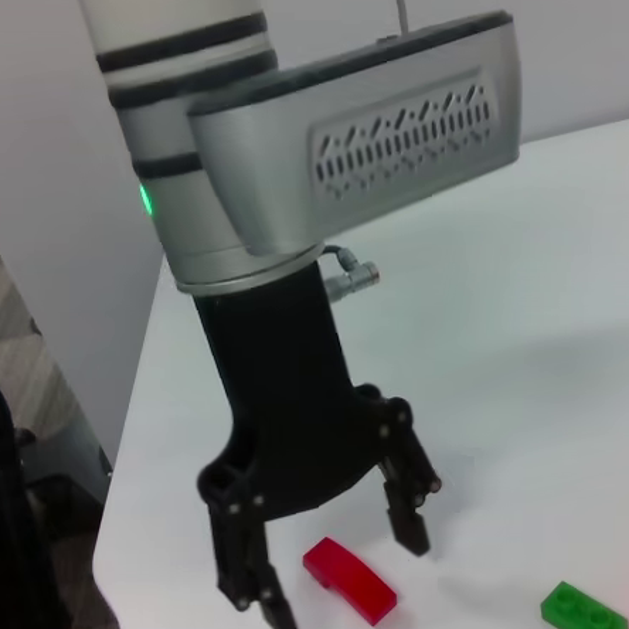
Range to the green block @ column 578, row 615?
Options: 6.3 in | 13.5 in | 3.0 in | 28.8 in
13.5 in
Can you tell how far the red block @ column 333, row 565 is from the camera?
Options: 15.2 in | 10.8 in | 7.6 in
15.2 in
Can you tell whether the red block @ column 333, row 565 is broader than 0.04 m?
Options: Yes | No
No
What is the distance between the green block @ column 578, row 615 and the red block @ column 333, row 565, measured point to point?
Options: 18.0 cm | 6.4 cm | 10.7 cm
10.7 cm
